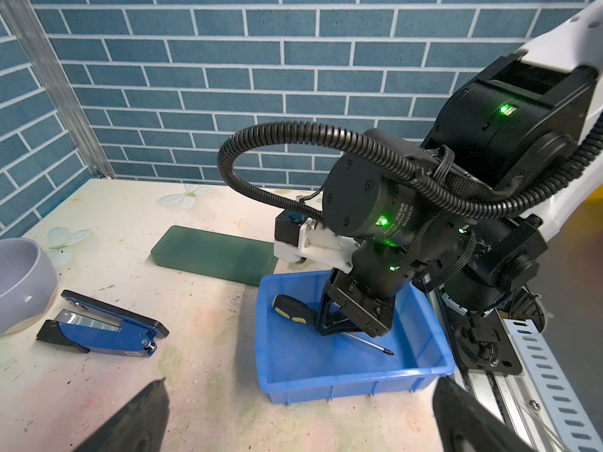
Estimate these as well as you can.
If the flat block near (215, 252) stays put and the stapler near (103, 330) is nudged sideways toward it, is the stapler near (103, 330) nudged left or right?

Right

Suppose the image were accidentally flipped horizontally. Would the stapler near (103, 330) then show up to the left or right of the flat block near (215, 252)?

Right

